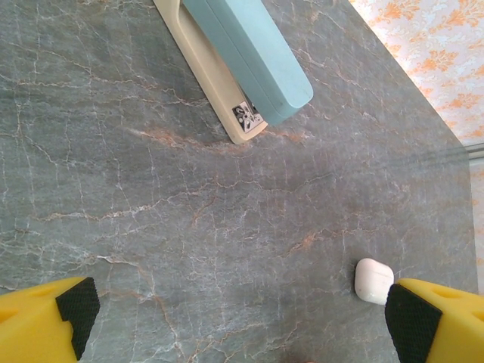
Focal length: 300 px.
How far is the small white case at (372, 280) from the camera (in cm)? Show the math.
Real span ≈ 4.3 cm
Endpoints: (365, 300), (379, 263)
Span in the image = √((379 − 365)² + (300 − 263)²) = 40 px
Distance from the camera = focal length × real span / span in the image = 300 × 4.3 / 40 = 32.2 cm
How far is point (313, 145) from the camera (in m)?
0.31
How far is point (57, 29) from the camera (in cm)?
16.8
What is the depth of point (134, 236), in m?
0.18
